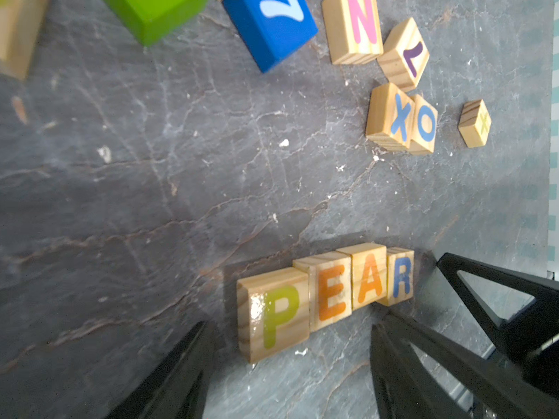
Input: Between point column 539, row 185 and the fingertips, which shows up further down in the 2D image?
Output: The fingertips are further down in the 2D image.
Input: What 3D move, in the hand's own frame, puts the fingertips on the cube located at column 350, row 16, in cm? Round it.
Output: The gripper should go 3 cm to the right, 11 cm up and 8 cm forward.
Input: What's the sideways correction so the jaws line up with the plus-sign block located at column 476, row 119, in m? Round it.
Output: 0.17 m to the right, approximately.
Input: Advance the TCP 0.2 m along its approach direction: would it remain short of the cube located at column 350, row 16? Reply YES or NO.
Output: NO
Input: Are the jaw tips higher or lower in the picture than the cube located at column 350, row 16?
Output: The jaw tips are lower in the picture.
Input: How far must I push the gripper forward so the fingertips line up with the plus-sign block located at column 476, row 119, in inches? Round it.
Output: About 6 in, forward only.
